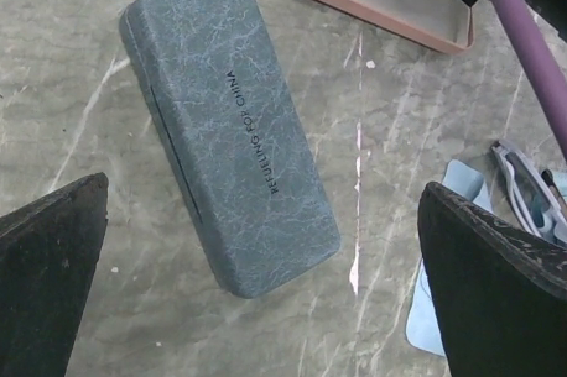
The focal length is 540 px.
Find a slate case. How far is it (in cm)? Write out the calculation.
Position in the image: (230, 152)
Endpoints: (168, 157), (295, 109)
Span in pixels = sqrt((295 - 168)^2 + (157 - 109)^2) = 136 px
True span ≈ 7.1 cm
Depth = focal length * true span / span in pixels = 540 * 7.1 / 136 = 28.2 cm
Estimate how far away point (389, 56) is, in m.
0.38
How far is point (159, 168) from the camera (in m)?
0.28
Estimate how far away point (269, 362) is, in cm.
29.8
